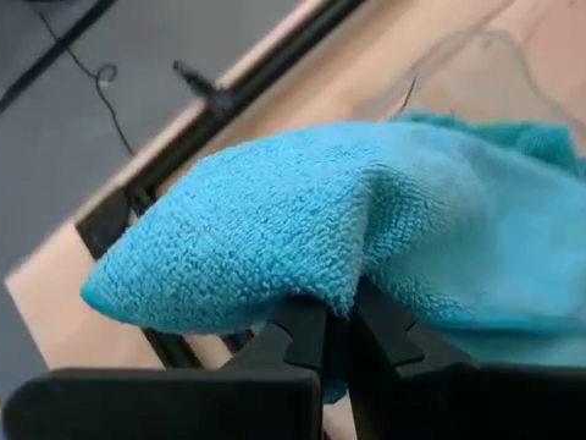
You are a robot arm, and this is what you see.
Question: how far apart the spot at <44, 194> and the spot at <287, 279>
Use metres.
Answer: 1.738

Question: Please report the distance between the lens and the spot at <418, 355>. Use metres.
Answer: 0.063

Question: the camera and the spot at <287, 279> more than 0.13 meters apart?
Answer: no

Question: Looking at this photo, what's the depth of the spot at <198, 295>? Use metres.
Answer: 0.091

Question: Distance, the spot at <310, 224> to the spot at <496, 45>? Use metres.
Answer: 0.334

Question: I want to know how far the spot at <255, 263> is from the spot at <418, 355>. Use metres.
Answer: 0.039

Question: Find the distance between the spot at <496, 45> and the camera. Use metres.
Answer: 0.335

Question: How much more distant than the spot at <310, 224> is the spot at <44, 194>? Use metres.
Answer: 1.440

